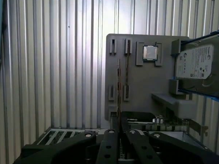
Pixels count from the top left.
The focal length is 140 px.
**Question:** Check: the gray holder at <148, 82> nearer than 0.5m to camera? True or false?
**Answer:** true

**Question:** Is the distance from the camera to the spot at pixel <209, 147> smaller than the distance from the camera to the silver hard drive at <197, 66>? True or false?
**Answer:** false

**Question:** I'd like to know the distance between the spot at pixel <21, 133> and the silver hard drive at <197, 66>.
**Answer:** approx. 0.432m

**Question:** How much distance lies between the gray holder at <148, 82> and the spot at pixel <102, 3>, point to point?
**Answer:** approx. 0.219m

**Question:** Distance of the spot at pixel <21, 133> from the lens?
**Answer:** approx. 0.361m

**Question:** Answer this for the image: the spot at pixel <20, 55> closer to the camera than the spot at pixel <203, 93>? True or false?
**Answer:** false

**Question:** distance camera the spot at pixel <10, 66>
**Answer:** approx. 0.346m

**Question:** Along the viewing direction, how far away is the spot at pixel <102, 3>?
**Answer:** approx. 0.342m

